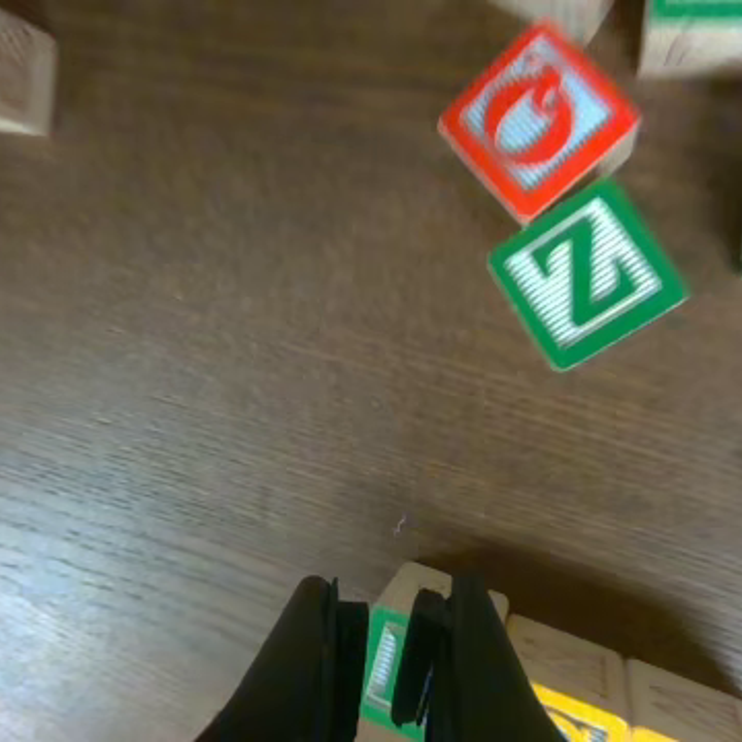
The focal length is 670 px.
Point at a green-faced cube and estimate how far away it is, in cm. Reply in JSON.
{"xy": [588, 279], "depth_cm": 13.7}
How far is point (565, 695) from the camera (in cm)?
14.6
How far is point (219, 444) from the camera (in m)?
0.206
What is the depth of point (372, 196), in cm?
18.3
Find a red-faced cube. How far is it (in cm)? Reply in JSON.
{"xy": [538, 126], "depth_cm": 13.8}
